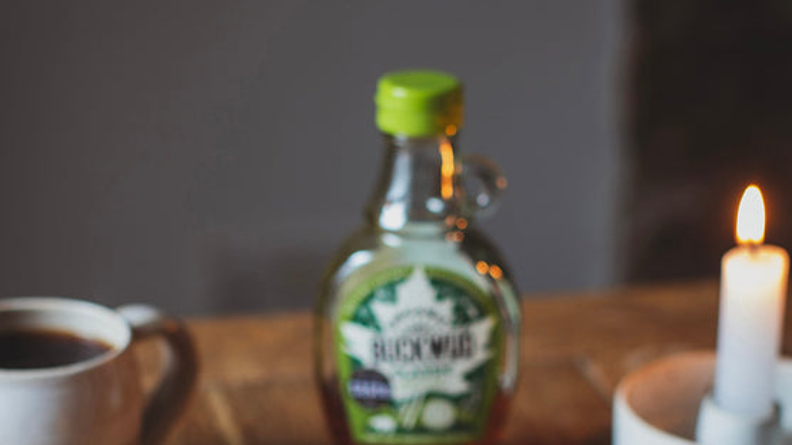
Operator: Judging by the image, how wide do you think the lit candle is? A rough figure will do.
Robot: 26 millimeters
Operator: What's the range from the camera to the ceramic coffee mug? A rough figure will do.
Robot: 774 millimeters
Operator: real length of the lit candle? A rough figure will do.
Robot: 95 millimeters
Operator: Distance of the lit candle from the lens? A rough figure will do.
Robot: 821 millimeters
